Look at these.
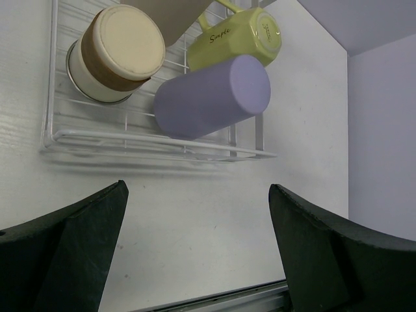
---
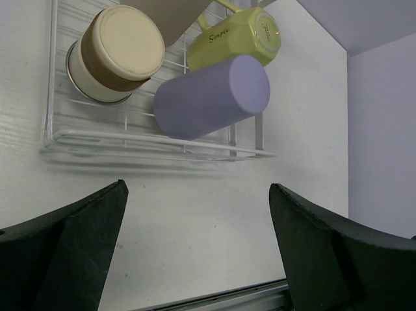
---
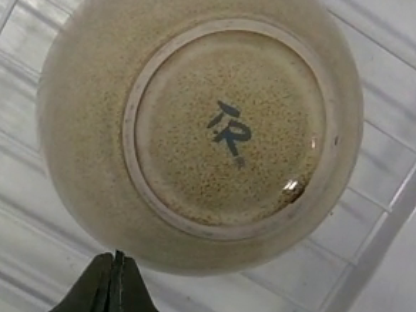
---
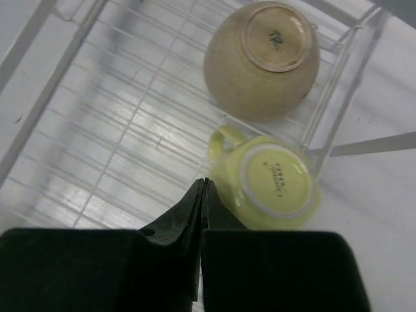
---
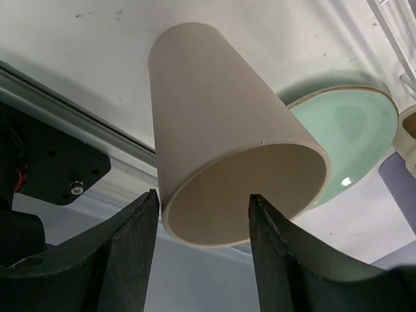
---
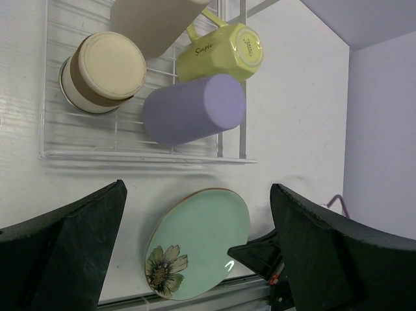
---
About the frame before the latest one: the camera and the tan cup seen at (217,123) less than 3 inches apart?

No

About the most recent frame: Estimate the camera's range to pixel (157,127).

Somewhere near 13.0 inches.

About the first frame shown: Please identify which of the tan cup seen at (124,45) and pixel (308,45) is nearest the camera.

It looks like the tan cup seen at (124,45) is nearer.

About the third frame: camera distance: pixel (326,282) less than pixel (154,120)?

No

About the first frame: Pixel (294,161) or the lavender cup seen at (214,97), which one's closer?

It looks like the lavender cup seen at (214,97) is nearer.

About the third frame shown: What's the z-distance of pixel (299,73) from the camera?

5.8 inches or so.

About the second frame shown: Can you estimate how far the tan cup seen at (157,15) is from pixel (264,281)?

Around 19.5 inches.

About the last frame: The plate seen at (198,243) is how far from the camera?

I'd say 17.2 inches.

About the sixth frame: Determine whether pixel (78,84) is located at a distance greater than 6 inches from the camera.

Yes

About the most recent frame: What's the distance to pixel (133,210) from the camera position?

The depth is 15.2 inches.

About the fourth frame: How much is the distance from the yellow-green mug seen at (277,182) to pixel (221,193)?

1.3 inches or so.

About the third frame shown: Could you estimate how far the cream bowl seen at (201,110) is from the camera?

5.7 inches.

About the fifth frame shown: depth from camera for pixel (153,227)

Roughly 5.5 inches from the viewpoint.

